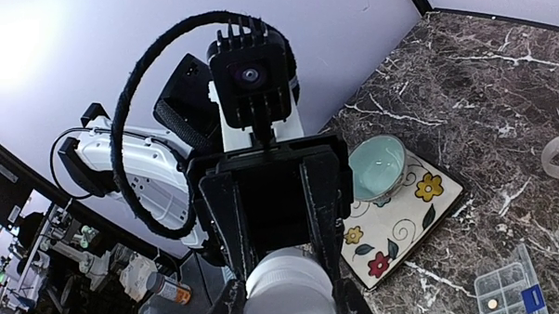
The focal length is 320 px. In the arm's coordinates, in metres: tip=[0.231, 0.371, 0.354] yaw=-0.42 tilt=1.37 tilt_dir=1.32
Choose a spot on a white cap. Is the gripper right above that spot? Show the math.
White cap: at (290, 312)
Going straight down, the gripper lands at: (289, 293)
Error right in the image ~ 0.008 m
Error up in the image ~ -0.010 m
Image right, in the arm's axes = (cos(yaw), sin(yaw)) = (cos(-0.42), sin(-0.42)) = (0.913, -0.408)
Image up, in the arm's axes = (-sin(yaw), cos(yaw)) = (0.408, 0.913)
Move = error right * image right + error up * image up = 0.008 * (0.913, -0.408) + (-0.010) * (0.408, 0.913) = (0.003, -0.012) m
Target = tip + move = (0.231, 0.371) + (0.003, -0.012) = (0.234, 0.359) m
Length of the move = sqrt(0.003**2 + (-0.012)**2) = 0.012 m
Lined up (within 0.02 m)? 0.012 < 0.02, so yes
